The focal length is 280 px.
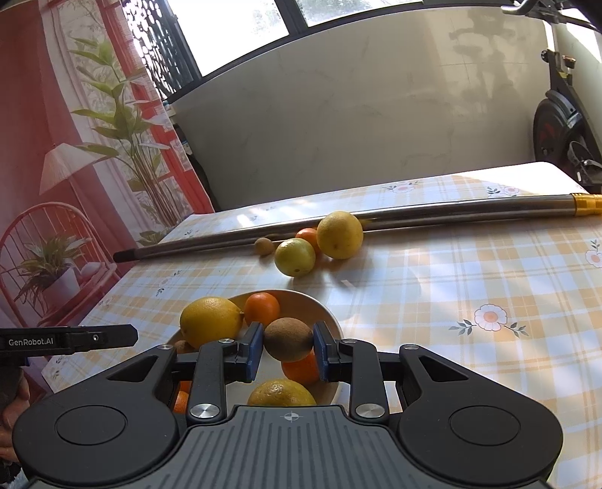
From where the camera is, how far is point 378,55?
1.016m

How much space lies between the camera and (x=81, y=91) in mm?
660

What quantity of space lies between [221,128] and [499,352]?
176.6cm

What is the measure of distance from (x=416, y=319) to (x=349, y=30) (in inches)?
54.91

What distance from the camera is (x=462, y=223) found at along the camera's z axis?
30.2cm

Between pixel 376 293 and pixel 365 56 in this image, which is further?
pixel 365 56

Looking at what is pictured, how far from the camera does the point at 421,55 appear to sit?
93.0 centimetres

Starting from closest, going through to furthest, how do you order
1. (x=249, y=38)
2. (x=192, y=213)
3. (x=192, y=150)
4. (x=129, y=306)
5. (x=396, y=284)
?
(x=396, y=284), (x=129, y=306), (x=192, y=213), (x=249, y=38), (x=192, y=150)

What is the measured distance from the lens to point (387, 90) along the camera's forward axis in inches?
43.81

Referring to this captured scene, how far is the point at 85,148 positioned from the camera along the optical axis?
73.4 centimetres

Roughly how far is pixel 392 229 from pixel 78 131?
3.346 ft

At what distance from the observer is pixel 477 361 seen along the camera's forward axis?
0.168 m

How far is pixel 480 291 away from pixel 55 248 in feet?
3.433

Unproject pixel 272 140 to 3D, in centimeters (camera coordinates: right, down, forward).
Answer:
(-8.9, -70.4, 150.3)

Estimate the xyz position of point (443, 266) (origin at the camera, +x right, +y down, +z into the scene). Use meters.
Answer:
(0.163, 0.004, 0.263)

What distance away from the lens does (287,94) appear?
1.309m

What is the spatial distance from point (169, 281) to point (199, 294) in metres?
0.110

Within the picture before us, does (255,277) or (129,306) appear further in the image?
(129,306)

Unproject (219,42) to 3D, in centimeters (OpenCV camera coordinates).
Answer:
(-43.1, -139.6, 133.3)

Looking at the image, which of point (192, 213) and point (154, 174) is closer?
point (154, 174)

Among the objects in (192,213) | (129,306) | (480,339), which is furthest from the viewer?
(192,213)

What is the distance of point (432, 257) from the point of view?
28.1 centimetres

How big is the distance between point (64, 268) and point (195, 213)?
0.587 meters
